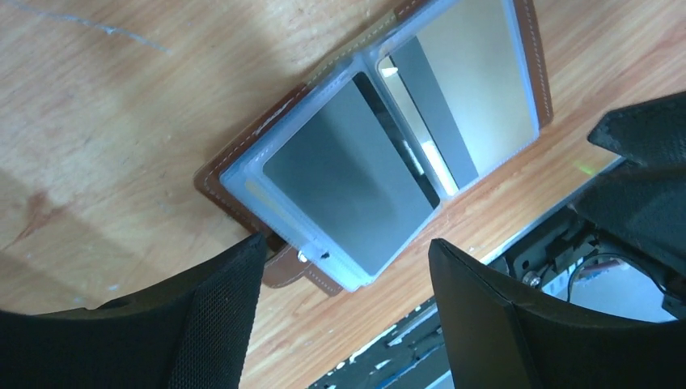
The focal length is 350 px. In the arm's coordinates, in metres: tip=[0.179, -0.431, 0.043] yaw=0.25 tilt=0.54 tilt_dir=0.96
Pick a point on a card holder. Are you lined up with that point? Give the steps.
Card holder: pixel (334, 177)
Going straight down, the gripper lands at: (339, 230)
Error right in the image ≈ -0.001 m
Error up in the image ≈ 0.026 m
Image right, in the arm's axes = (cos(yaw), sin(yaw)) = (cos(0.25), sin(0.25)) = (0.969, 0.247)
Image up, in the arm's axes = (-sin(yaw), cos(yaw)) = (-0.247, 0.969)
Move = error right × image right + error up × image up = -0.001 × (0.969, 0.247) + 0.026 × (-0.247, 0.969) = (-0.007, 0.025) m
New position = tip + move = (0.179, -0.431) + (-0.007, 0.025) = (0.172, -0.406) m
Distance to move = √((-0.007)² + 0.025²) = 0.026 m
Lined up (within 0.02 m)? 0.026 ≥ 0.02, so no
